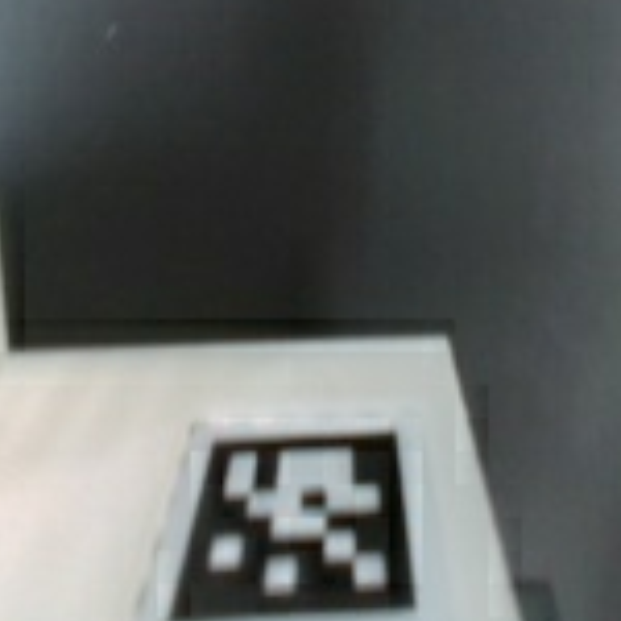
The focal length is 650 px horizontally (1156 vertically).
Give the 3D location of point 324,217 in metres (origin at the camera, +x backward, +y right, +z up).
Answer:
(-0.110, 0.002, 0.009)

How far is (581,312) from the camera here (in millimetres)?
111

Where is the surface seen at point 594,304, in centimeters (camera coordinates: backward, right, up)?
(-11.1, 4.9, 0.1)

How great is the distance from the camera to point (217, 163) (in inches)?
4.29

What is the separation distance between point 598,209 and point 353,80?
0.043m

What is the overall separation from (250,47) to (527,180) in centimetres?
4.8

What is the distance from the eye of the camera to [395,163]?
0.354 feet

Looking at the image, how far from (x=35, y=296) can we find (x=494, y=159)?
7.8 cm

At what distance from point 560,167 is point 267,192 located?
1.95 inches

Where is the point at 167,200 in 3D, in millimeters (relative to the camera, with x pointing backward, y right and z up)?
(-110, -24, 10)

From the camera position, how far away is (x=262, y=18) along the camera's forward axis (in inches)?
4.13

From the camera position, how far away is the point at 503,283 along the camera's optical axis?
0.111 metres

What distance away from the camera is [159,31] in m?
0.106

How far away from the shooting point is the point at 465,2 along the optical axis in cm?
10.3

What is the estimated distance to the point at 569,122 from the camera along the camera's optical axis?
10.6 cm

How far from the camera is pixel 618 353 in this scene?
11.2 centimetres
